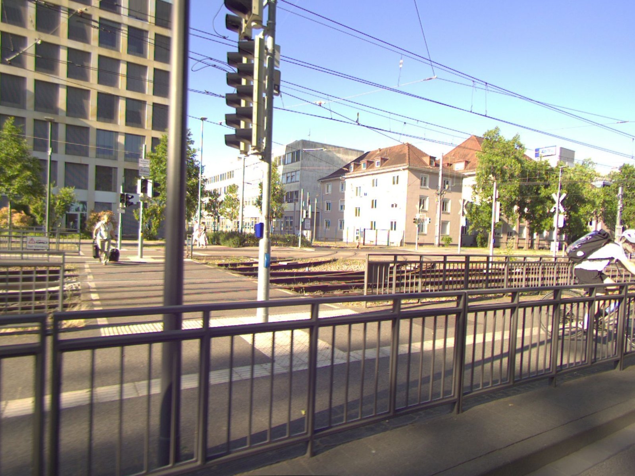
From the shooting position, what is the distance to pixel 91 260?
12.8 metres

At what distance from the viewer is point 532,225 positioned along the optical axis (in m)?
60.5

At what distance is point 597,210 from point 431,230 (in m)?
45.1

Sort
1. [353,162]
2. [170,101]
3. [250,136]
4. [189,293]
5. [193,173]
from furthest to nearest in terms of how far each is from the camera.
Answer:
[353,162], [193,173], [189,293], [250,136], [170,101]

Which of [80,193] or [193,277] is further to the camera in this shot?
[80,193]

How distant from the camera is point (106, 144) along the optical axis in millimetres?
40691

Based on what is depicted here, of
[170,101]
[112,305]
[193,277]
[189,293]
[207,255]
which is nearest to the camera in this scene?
[170,101]

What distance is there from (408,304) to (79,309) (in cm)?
560

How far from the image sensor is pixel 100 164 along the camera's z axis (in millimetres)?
40540

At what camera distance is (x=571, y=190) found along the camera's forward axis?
6429cm

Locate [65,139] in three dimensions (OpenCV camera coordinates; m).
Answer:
(-25.80, -9.71, 38.63)

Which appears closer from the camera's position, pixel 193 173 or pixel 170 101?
pixel 170 101

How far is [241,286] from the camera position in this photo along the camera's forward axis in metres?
9.07

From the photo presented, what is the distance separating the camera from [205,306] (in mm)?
6468

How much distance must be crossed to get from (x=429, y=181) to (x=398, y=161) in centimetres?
508

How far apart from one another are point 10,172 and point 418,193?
1756 inches

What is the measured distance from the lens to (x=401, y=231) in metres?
52.0

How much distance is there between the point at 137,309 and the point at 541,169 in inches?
2550

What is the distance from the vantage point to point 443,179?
185 ft

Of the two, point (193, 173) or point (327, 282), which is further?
point (193, 173)

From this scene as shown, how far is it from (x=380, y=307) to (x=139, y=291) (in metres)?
4.76

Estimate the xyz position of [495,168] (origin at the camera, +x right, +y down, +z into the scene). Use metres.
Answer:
(23.32, -8.70, 52.79)

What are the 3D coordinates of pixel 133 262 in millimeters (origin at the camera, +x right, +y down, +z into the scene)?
(-6391, 814, 13184)
